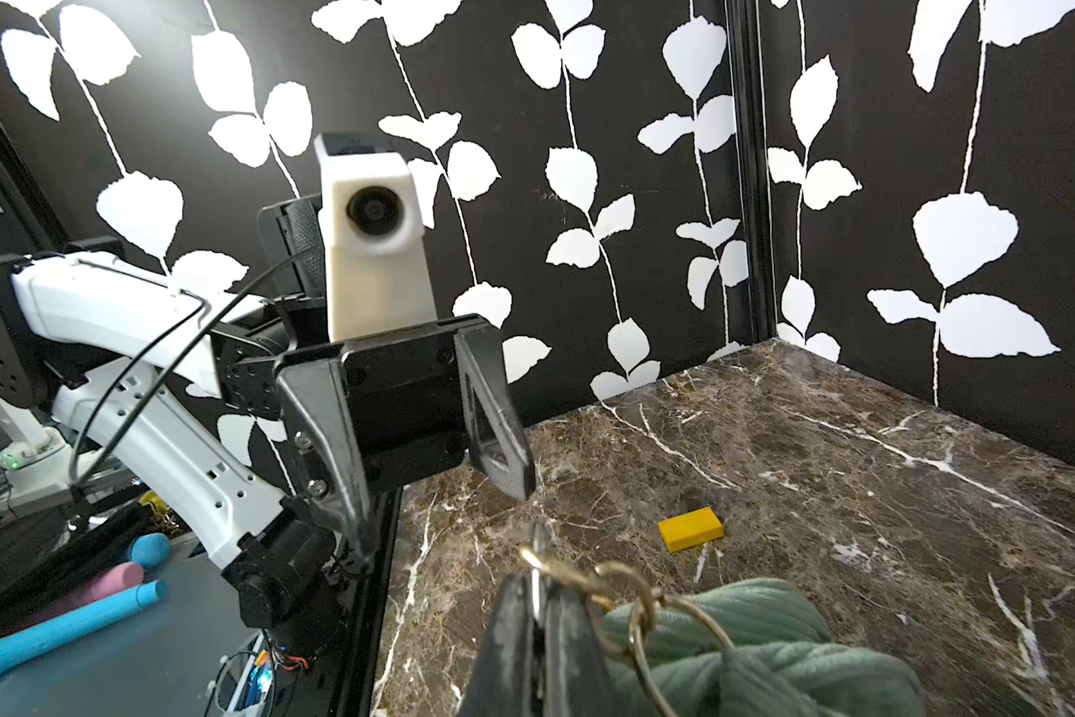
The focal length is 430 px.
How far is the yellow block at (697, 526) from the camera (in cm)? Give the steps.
True size ≈ 6.2 cm
Edges: (662, 538), (719, 520)
Size in pixels = √((719 − 662)² + (538 − 520)²) = 60 px
Depth = focal length × true size ÷ size in pixels = 430 × 6.2 ÷ 60 = 44.4 cm
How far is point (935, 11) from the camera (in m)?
0.428
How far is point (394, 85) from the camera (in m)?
0.600
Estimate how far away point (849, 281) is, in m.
0.616
